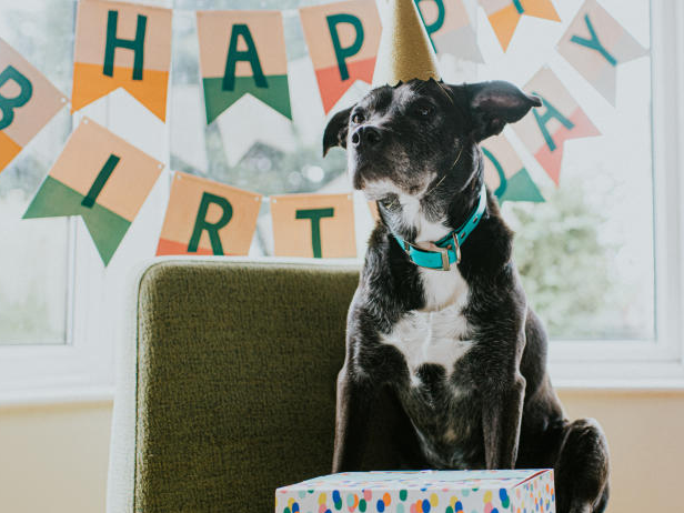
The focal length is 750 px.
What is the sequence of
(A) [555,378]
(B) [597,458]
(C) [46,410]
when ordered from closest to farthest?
(B) [597,458] → (C) [46,410] → (A) [555,378]

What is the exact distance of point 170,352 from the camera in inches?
46.2

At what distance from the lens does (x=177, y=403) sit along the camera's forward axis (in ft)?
3.82

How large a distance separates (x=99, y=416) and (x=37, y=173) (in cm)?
58

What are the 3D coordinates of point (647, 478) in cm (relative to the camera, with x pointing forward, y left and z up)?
(172, -72, -52)

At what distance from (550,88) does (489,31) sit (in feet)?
0.93

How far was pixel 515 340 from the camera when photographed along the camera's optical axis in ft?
3.60

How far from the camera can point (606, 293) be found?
6.54 feet

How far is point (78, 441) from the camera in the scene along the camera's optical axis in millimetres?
1624

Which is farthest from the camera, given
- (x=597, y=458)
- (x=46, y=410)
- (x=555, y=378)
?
(x=555, y=378)

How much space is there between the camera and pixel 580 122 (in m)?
1.80

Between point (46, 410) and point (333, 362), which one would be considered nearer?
point (333, 362)

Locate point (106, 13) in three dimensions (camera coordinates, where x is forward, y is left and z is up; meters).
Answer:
(1.64, 0.50, 0.51)

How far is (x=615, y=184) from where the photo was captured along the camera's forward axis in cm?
200

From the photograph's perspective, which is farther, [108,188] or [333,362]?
[108,188]

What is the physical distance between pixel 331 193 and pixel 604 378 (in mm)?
857

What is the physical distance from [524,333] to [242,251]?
772 mm

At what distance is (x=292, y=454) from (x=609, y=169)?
123 cm

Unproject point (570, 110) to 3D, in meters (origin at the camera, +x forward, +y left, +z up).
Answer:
(1.81, -0.56, 0.36)

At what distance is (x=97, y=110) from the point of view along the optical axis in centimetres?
183

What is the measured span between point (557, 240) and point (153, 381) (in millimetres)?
1246

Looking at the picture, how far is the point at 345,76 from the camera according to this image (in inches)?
68.7

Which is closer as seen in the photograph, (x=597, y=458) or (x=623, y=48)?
(x=597, y=458)
